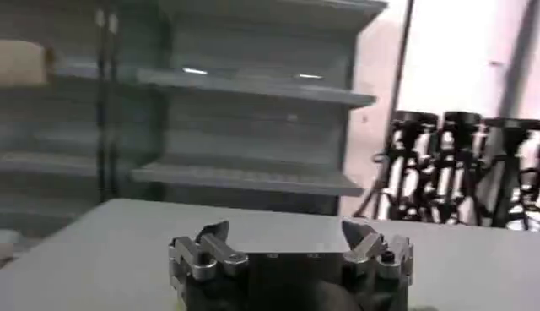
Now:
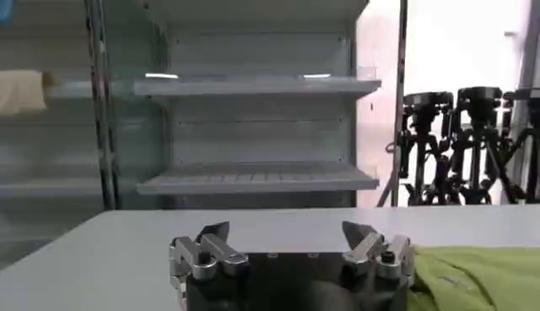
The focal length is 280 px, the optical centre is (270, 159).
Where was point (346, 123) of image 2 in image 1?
[338, 131]
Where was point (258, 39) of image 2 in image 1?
[263, 39]
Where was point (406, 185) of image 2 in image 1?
[387, 195]
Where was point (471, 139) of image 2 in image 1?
[450, 158]
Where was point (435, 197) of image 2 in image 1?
[413, 209]
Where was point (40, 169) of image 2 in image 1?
[30, 142]
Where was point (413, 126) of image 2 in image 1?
[400, 141]
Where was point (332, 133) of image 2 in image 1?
[324, 139]
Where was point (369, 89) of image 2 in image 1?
[365, 102]
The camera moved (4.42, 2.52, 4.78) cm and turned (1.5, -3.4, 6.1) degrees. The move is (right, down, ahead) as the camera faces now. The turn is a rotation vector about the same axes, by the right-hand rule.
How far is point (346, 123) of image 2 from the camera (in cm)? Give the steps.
Match in image 1: (338, 131)
Lens distortion: small
With the camera's turn undone = (338, 131) rotated by (-1.5, 3.4, -6.1) degrees = (353, 130)
Parallax in x = 353 − 346 = 7 px, too small to triangulate
Depth by eye ≈ 137.7 cm
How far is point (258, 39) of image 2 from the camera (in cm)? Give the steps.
Match in image 1: (263, 39)
Lens distortion: small
With the camera's turn undone = (263, 39) rotated by (-1.5, 3.4, -6.1) degrees = (267, 48)
Parallax in x = 267 − 258 = 9 px, too small to triangulate
Depth by eye ≈ 135.7 cm
